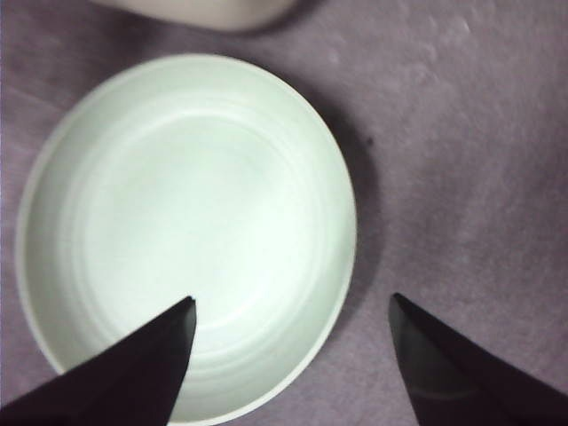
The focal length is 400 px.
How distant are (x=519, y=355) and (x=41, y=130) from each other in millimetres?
321

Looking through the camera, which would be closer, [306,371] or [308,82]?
[306,371]

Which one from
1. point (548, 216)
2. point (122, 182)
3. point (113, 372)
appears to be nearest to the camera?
point (113, 372)

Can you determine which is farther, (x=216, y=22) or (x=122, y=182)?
(x=122, y=182)

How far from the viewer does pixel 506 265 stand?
19.8 cm

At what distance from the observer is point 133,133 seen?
0.250 m

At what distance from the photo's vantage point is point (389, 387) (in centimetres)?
20.4

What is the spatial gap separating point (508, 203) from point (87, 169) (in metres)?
0.241

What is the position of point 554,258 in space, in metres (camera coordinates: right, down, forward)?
(0.127, 0.023, 0.193)

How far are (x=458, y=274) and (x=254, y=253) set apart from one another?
109mm

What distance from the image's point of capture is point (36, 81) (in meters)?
0.286

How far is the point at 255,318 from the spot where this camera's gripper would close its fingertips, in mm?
106

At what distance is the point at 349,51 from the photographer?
23.4cm

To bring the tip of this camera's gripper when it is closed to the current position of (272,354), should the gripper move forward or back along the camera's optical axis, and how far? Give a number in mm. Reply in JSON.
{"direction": "forward", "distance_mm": 86}

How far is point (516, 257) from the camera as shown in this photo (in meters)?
0.197

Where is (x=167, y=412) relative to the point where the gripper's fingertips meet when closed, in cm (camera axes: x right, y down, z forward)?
(-3.2, 2.1, -2.1)

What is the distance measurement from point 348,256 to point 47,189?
0.609ft

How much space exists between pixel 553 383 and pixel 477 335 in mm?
38

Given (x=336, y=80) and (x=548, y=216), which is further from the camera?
(x=336, y=80)

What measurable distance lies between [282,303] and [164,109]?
0.454 ft

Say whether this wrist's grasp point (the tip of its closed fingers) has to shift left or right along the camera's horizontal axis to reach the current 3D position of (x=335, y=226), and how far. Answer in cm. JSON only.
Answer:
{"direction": "right", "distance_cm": 2.2}

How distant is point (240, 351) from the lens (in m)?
0.220

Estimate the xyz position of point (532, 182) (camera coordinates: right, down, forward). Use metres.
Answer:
(0.121, -0.015, 0.200)

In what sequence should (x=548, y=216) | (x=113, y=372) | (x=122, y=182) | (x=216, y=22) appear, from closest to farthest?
1. (x=113, y=372)
2. (x=548, y=216)
3. (x=216, y=22)
4. (x=122, y=182)

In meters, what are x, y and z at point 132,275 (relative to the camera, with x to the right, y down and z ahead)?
(-0.096, 0.039, 0.244)

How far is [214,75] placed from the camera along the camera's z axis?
23.2cm

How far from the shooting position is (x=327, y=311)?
19.5 centimetres
